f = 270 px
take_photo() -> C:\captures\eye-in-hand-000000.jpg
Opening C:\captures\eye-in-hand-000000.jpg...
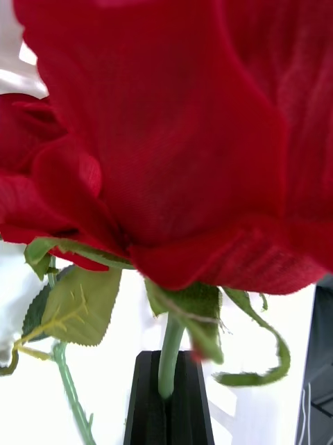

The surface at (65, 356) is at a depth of 7.0 inches.
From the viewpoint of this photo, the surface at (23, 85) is 5.7 inches away.
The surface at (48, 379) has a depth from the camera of 6.8 inches.
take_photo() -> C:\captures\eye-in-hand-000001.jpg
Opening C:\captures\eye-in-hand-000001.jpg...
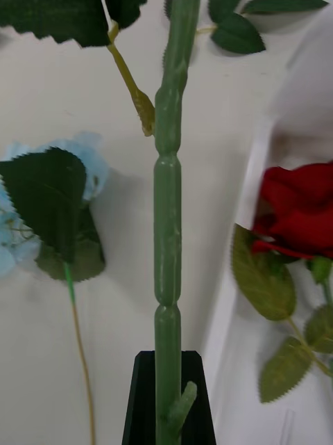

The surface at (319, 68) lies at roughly 9.4 inches from the camera.
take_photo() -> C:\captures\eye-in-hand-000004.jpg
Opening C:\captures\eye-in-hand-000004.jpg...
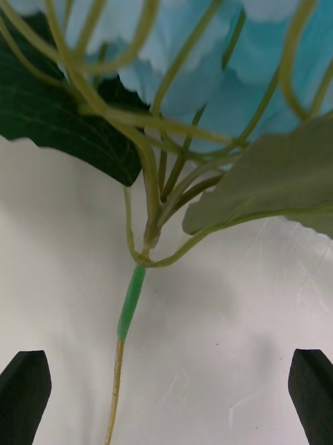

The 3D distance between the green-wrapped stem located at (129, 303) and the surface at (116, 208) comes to 1.8 inches.
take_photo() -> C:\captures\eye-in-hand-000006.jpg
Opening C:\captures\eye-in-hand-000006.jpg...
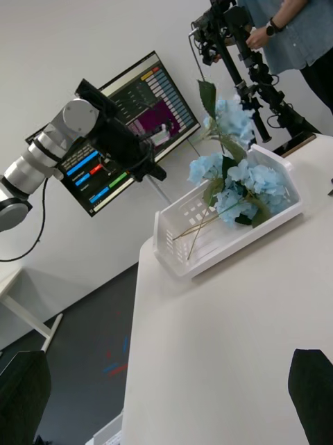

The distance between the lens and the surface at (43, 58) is 79.2 inches.
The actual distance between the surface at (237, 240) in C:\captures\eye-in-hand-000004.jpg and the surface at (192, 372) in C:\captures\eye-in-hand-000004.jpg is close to 2.8 inches.
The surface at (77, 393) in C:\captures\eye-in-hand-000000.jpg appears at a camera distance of 7.2 inches.
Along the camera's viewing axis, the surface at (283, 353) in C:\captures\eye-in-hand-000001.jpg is 8.1 inches out.
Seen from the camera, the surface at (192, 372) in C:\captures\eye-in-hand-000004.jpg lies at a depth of 5.3 inches.
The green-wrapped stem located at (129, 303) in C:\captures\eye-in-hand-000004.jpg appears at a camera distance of 5.0 inches.
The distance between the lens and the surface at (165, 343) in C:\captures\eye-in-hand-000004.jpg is 5.2 inches.
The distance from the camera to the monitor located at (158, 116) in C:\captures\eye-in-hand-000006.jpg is 81.0 inches.
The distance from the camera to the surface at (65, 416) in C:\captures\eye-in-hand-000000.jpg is 7.1 inches.
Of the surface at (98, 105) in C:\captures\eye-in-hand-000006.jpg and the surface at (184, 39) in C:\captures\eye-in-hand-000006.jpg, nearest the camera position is the surface at (98, 105) in C:\captures\eye-in-hand-000006.jpg.
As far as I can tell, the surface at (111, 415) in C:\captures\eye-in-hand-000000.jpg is 7.9 inches from the camera.
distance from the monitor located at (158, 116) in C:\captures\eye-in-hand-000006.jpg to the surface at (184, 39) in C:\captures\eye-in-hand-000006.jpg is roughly 23.5 inches
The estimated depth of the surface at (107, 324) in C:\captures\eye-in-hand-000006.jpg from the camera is 92.4 inches.
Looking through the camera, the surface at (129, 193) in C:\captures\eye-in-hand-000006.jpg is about 99.0 inches away.
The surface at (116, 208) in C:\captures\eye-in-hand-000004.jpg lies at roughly 4.6 inches from the camera.
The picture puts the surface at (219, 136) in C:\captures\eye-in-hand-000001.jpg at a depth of 10.3 inches.
